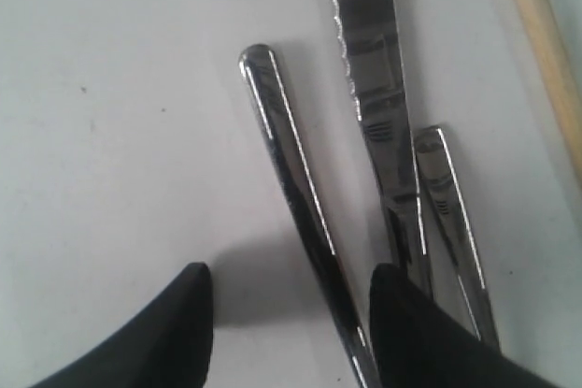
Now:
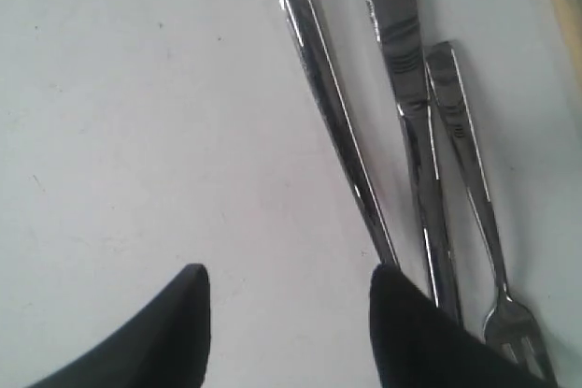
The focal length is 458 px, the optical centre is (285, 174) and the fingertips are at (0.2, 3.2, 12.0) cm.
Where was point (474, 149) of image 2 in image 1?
[464, 231]
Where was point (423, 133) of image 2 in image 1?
[412, 227]
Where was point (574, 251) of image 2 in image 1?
[576, 359]
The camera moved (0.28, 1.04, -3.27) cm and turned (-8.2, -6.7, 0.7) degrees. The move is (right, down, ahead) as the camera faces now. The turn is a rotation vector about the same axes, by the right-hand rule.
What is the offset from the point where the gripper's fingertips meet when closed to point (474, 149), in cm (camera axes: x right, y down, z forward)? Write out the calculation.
Same point in image 1: (464, 231)
Lens distortion: small
Corrected for the turn = (464, 231) rotated by (8.2, 6.7, -0.7) degrees = (528, 164)
Parallax in x = 528 - 474 = 54 px
Pixels from centre = 528 - 285 = 243 px
Depth = (focal length × move right - pixels from centre × move ahead) / parallax = (458 × 0.28 - 243 × (-3.27)) / 54 = (128.24 - (-794.61)) / 54 = 922.85 / 54 = 17.1 cm
Right of the camera = (x - centre x) × depth / focal length = (474 - 285) × 17.1 / 458 = 7.1 cm
Down from the camera = (y - centre y) × depth / focal length = (149 - 174) × 17.1 / 458 = -0.9 cm
From the fingertips = (right, down, depth) - fingertips = (7.1, -0.9, 17.1) - (0.2, 3.2, 12.0) = (6.9, -4.1, 5.1) cm
Between the fingers? no
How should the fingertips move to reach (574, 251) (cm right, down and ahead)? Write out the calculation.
Same point in image 1: (576, 359)
Lens distortion: small
Corrected for the turn = (576, 359) rotated by (8.2, 6.7, -0.7) degrees = (643, 295)
Parallax in x = 643 - 574 = 69 px
Pixels from centre = 643 - 285 = 358 px
Depth = (focal length × move right - pixels from centre × move ahead) / parallax = (458 × 0.28 - 358 × (-3.27)) / 69 = (128.24 - (-1170.66)) / 69 = 1298.9 / 69 = 18.8 cm
Right of the camera ≈ 11.7 cm
Down from the camera ≈ 3.1 cm
From the fingertips = (right, down, depth) - fingertips = (11.7, 3.1, 18.8) - (0.2, 3.2, 12.0) = (11.5, -0.1, 6.8) cm
Between the fingers? no
